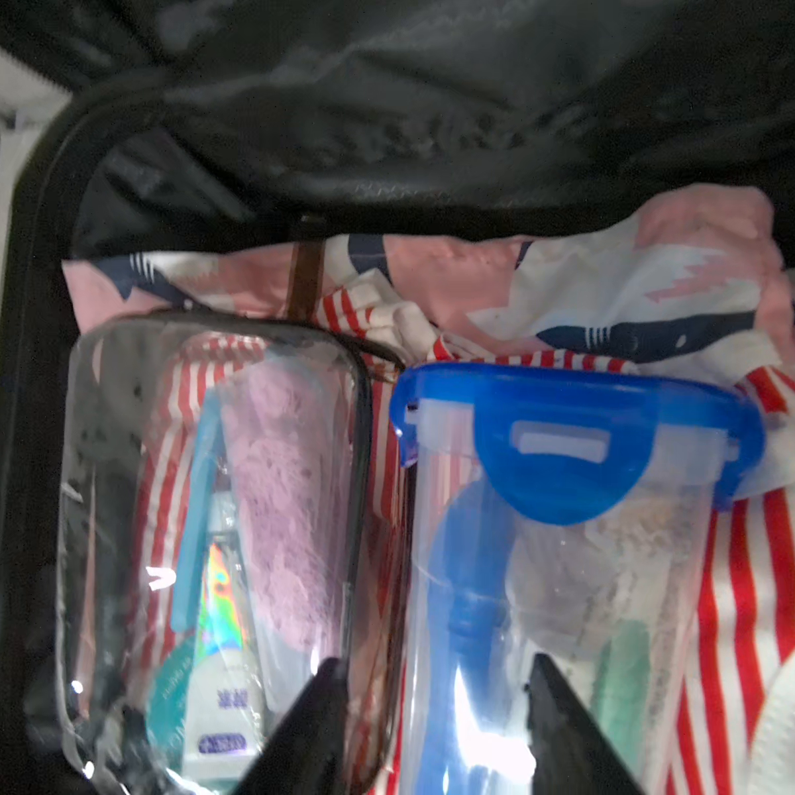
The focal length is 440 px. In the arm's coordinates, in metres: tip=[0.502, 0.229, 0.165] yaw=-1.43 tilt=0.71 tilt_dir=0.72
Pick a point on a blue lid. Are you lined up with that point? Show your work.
Blue lid: at (562, 489)
Going straight down, the gripper lands at: (464, 640)
Gap right in the picture ≈ 0.027 m
Gap up in the picture ≈ 0.038 m
Picture right, in the arm's axes = (cos(yaw), sin(yaw)) = (cos(-1.43), sin(-1.43)) = (0.140, -0.990)
Picture up, in the arm's axes = (-sin(yaw), cos(yaw)) = (0.990, 0.140)
Move = gap right · picture right + gap up · picture up = 0.027 · (0.140, -0.990) + 0.038 · (0.990, 0.140) = (0.041, -0.021) m
New position = tip + move = (0.502, 0.229) + (0.041, -0.021) = (0.543, 0.208) m
Length of the move = √(0.041² + (-0.021)²) = 0.046 m
Lined up (within 0.02 m)? 0.046 ≥ 0.02, so no
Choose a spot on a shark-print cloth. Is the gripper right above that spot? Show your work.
Shark-print cloth: at (668, 293)
Going straight down, the gripper lands at: (464, 640)
Gap right in the picture ≈ 0.054 m
Gap up in the picture ≈ 0.090 m
Picture right, in the arm's axes = (cos(yaw), sin(yaw)) = (cos(-1.43), sin(-1.43)) = (0.140, -0.990)
Picture up, in the arm's axes = (-sin(yaw), cos(yaw)) = (0.990, 0.140)
Move = gap right · picture right + gap up · picture up = 0.054 · (0.140, -0.990) + 0.090 · (0.990, 0.140) = (0.097, -0.041) m
New position = tip + move = (0.502, 0.229) + (0.097, -0.041) = (0.599, 0.188) m
Length of the move = √(0.097² + (-0.041)²) = 0.105 m
Lined up (within 0.02 m)? 0.105 ≥ 0.02, so no
